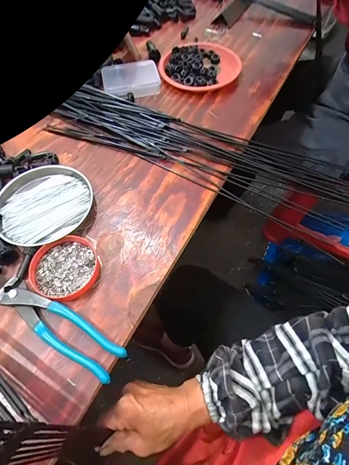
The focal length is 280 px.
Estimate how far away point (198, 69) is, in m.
0.529
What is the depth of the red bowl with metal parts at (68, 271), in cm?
34.1
